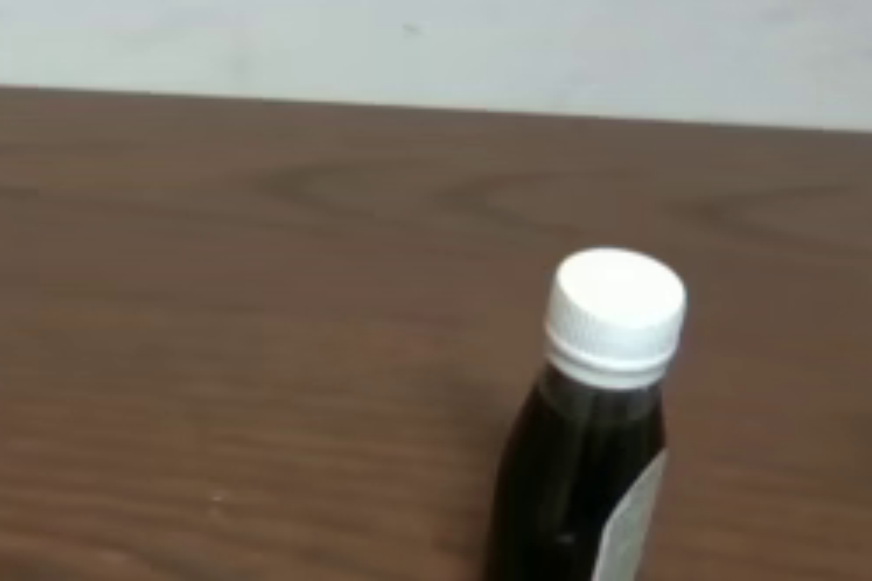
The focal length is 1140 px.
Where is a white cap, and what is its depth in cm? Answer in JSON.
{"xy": [618, 295], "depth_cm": 25.6}
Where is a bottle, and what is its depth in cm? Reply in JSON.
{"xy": [586, 453], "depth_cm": 26.8}
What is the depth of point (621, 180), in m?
0.545
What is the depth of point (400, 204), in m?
0.522
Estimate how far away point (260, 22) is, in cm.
58.6
